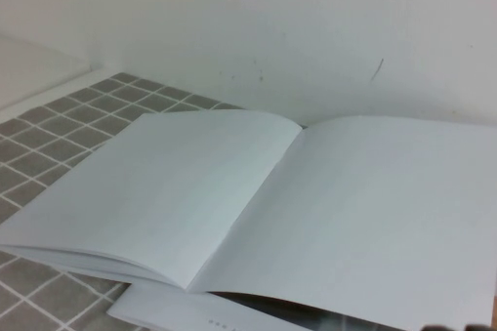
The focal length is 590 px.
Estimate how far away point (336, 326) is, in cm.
43.3
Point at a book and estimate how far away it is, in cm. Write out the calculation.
Position in the image: (360, 219)
Edge pixels: (0, 225), (495, 275)
Size in the image = √((495 − 0)² + (275 − 225)²) = 498 px
Actual size ≈ 41.2 cm
Distance = focal length × actual size / size in the image = 590 × 41.2 / 498 = 48.8 cm
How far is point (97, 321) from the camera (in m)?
0.453
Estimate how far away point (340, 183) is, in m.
0.532
